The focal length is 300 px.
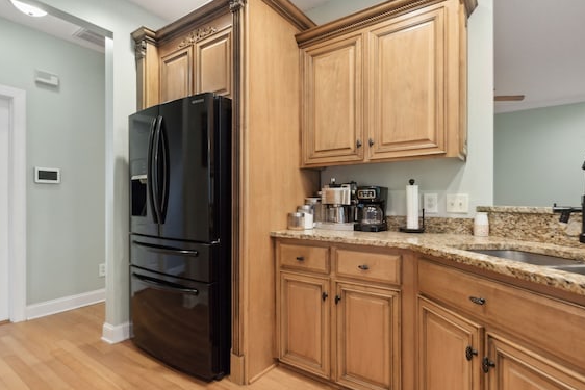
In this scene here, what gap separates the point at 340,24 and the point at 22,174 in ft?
10.0

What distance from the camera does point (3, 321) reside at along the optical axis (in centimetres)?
264

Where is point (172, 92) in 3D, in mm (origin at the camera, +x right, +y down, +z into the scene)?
(-964, -821, 2402)

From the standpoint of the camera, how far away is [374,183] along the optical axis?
2.25m

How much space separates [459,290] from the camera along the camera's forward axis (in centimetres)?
125

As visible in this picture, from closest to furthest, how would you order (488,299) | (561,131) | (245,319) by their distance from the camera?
(488,299) < (245,319) < (561,131)

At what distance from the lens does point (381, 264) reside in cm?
161

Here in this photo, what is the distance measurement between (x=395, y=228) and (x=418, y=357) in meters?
0.85

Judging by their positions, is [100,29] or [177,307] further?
[100,29]

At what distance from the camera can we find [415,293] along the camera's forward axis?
1.51m

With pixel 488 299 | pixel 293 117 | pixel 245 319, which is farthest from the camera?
pixel 293 117

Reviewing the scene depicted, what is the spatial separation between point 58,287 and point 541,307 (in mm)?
3791

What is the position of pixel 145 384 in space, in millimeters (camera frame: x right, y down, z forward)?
(-900, 1157, 1771)

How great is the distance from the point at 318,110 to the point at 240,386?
1.86 metres

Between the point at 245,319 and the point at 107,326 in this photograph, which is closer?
the point at 245,319

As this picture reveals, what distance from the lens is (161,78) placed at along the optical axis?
2478 mm

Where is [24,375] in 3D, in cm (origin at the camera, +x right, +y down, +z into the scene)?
(-170, 115, 181)

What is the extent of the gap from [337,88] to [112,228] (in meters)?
2.01

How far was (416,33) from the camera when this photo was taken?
1822mm

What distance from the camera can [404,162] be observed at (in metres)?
2.14

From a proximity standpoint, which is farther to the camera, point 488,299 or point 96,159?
point 96,159

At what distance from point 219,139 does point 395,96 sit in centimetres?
111

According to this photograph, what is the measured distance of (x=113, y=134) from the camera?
7.74ft
